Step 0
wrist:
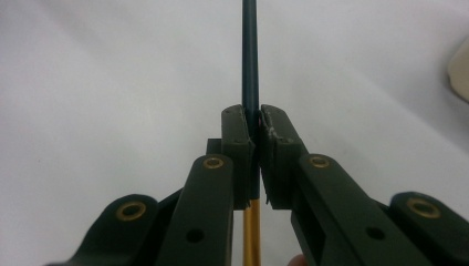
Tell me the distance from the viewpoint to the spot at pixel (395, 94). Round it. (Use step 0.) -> Approximately 0.17 m.
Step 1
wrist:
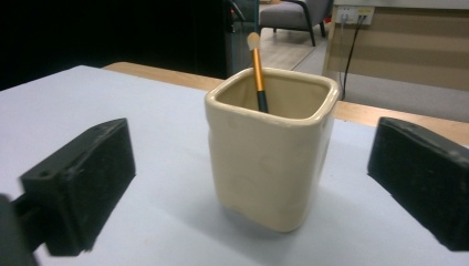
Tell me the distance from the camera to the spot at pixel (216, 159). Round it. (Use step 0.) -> 0.08 m from the camera.
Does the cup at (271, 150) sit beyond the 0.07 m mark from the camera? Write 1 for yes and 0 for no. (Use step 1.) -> 1
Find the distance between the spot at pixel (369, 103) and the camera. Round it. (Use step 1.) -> The spot at pixel (369, 103) sits about 1.79 m away.
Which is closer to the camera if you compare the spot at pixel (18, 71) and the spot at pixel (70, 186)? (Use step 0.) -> That's the spot at pixel (70, 186).
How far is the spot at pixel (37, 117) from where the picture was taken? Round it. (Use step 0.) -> I'd estimate 0.17 m.
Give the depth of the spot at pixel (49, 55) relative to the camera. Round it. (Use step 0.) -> About 0.18 m from the camera.
